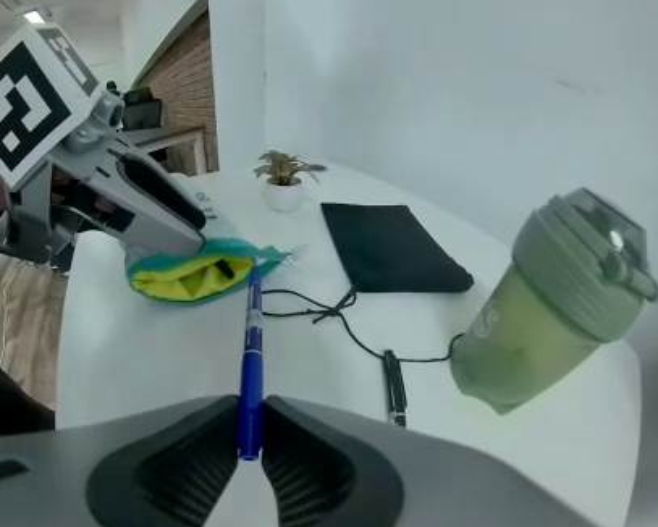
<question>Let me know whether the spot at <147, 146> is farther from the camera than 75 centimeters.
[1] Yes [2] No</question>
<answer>[1] Yes</answer>
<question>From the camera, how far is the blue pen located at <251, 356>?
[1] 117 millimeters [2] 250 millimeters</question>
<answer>[1] 117 millimeters</answer>
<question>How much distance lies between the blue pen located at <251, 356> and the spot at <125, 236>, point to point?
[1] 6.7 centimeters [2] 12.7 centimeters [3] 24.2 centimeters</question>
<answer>[2] 12.7 centimeters</answer>
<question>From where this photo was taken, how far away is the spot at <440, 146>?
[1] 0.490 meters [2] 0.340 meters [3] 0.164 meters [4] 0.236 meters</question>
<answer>[1] 0.490 meters</answer>
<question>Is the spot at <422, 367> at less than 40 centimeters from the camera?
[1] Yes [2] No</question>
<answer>[1] Yes</answer>
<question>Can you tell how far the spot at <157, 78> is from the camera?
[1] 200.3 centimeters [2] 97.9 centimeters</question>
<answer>[1] 200.3 centimeters</answer>
